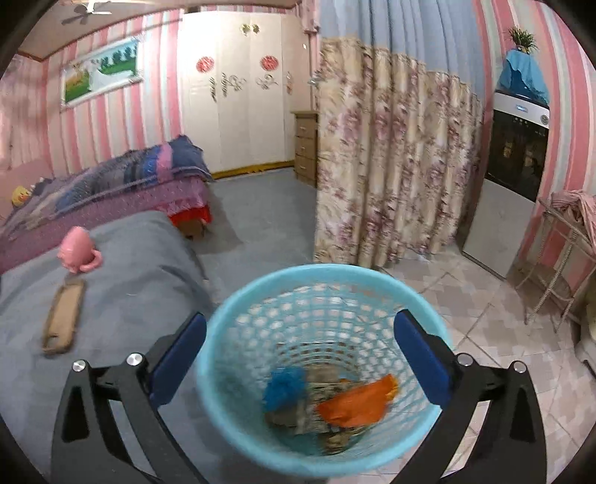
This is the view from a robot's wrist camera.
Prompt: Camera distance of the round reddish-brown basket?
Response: No round reddish-brown basket in view, so I can't say.

Prompt: How far back from the lens is the blue basket at pixel (238,309)?
Response: 0.246 m from the camera.

Prompt: Where in the image can you see an orange wrapper?
Response: (354,404)

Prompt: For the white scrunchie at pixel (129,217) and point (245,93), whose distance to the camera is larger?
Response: I can't tell, because I don't see any white scrunchie.

Prompt: does point (273,420) sit closer to the lens than point (207,178) does
Return a boolean.
Response: true

